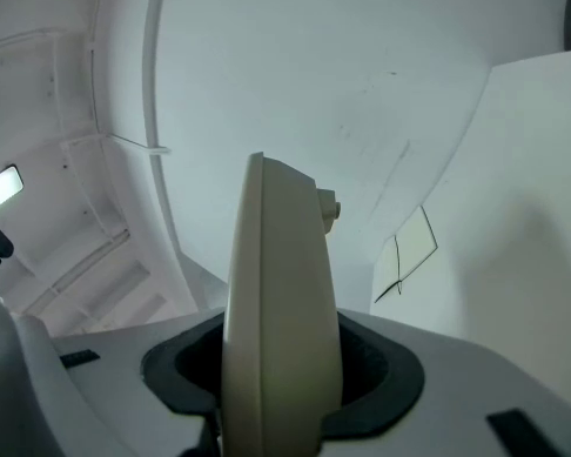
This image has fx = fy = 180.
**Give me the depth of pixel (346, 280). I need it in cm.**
From where the picture was taken, pixel (346, 280) is about 86.7 cm away.

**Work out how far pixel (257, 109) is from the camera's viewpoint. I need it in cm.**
Pixel (257, 109) appears at a camera distance of 55.9 cm.

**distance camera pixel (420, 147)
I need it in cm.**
The z-distance from the camera to pixel (420, 147) is 41.8 cm.

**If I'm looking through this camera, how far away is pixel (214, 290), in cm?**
The z-distance from the camera to pixel (214, 290) is 258.9 cm.

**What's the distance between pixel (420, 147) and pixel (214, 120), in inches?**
The vector from pixel (420, 147) to pixel (214, 120) has a length of 30.5 in.

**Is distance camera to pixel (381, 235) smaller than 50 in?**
yes

